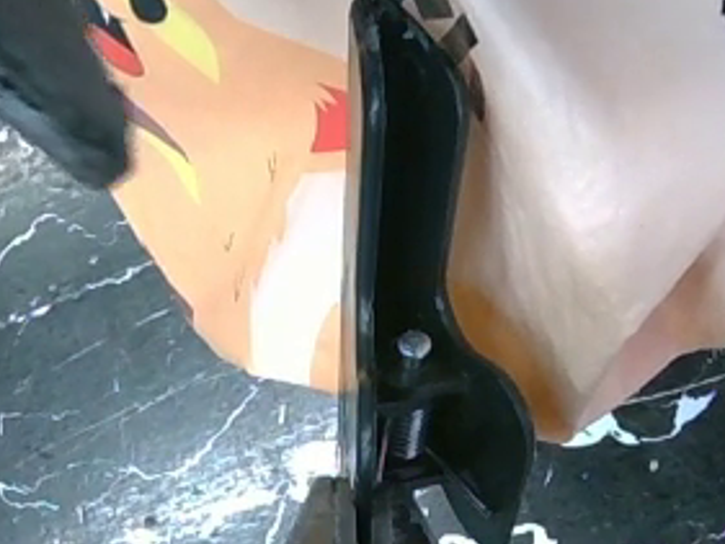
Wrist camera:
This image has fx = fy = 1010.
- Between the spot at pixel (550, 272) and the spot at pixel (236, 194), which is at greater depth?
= spot at pixel (236, 194)
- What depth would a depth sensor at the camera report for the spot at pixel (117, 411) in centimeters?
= 30.2
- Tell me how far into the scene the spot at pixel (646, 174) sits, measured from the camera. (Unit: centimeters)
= 10.7
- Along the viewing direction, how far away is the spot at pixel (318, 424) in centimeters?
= 29.3
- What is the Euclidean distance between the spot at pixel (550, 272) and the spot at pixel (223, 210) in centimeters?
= 10.3
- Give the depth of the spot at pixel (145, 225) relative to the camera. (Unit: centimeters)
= 22.7
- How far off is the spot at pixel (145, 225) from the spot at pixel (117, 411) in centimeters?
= 9.5
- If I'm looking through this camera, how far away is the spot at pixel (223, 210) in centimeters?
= 20.5
